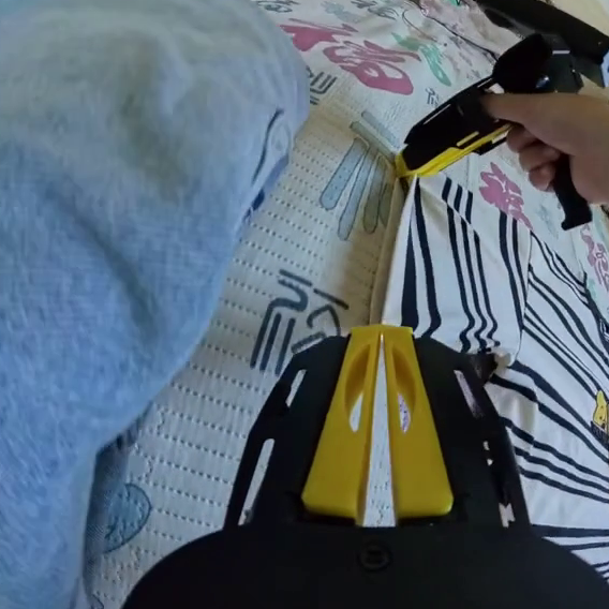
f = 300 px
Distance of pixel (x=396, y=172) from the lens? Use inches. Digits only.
10.2
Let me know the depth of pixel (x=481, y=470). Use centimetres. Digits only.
5.6
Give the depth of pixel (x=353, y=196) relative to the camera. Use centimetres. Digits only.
22.7
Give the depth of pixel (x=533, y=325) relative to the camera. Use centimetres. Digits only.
26.1
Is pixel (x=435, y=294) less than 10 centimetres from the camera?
Nope.
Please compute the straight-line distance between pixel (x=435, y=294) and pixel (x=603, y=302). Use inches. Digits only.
18.4
